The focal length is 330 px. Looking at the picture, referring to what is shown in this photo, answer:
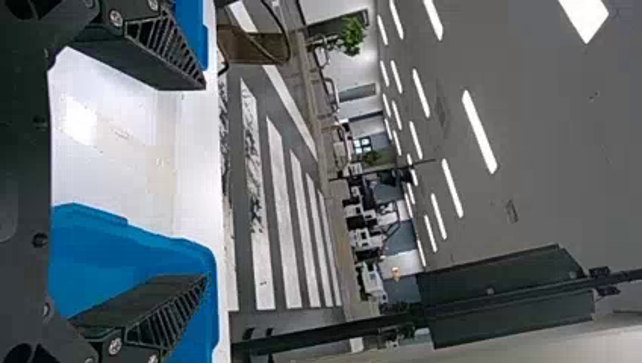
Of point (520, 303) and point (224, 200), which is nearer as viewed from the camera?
point (520, 303)

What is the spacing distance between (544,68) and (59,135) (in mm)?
3466

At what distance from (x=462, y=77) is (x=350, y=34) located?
2677mm

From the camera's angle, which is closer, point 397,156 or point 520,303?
point 520,303

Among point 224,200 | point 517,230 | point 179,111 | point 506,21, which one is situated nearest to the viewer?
point 179,111

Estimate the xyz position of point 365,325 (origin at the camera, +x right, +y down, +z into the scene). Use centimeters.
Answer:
(18.1, 67.2, 150.5)

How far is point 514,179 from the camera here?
3918mm

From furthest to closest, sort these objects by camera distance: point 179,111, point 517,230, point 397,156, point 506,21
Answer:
point 397,156
point 517,230
point 506,21
point 179,111

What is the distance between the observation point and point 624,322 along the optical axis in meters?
2.079

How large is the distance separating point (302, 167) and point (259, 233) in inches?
102.74

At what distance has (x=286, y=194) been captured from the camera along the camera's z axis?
4.114 metres

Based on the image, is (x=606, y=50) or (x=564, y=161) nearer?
(x=606, y=50)

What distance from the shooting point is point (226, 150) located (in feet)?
8.652

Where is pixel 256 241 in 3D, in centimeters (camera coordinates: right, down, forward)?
(-60.0, 52.9, 283.7)

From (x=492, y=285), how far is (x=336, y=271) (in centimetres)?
547.2

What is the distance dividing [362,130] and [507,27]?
3.713 metres

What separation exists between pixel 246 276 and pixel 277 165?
1.780m

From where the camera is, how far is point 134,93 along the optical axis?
18.86 inches

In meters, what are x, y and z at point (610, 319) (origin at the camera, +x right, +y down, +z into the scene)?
(2.004, 0.987, 2.301)

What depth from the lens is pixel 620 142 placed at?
7.287ft

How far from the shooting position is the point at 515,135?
3625mm

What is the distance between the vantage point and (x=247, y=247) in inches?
103.15

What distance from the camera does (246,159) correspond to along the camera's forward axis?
9.925 feet
